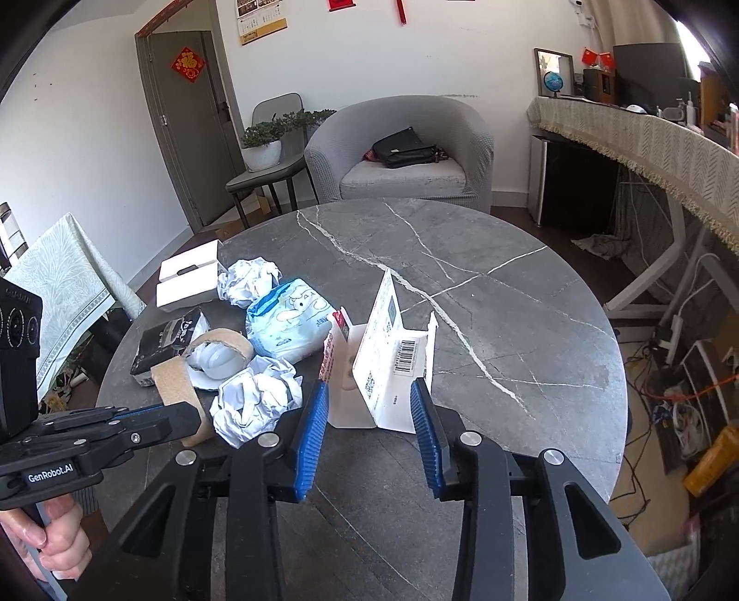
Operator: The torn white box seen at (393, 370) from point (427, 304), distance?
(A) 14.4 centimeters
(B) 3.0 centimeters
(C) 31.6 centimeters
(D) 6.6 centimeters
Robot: (D) 6.6 centimeters
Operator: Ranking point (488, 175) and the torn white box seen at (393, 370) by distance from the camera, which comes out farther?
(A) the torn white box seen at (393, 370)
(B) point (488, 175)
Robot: (B) point (488, 175)
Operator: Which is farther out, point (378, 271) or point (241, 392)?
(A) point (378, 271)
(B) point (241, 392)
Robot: (A) point (378, 271)
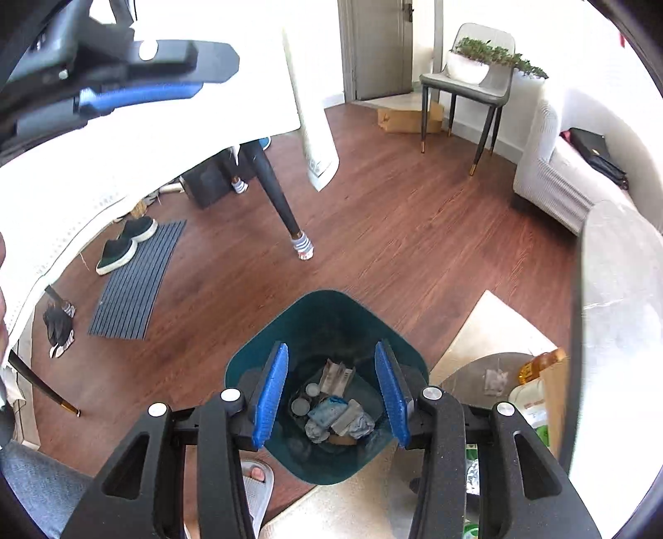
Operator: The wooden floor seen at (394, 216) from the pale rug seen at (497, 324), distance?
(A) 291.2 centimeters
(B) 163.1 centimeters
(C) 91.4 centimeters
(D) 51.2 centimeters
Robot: (D) 51.2 centimeters
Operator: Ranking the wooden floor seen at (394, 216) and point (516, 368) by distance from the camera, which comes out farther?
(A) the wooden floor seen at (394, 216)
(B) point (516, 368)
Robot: (A) the wooden floor seen at (394, 216)
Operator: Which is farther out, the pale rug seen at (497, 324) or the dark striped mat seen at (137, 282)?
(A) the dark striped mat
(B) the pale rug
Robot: (A) the dark striped mat
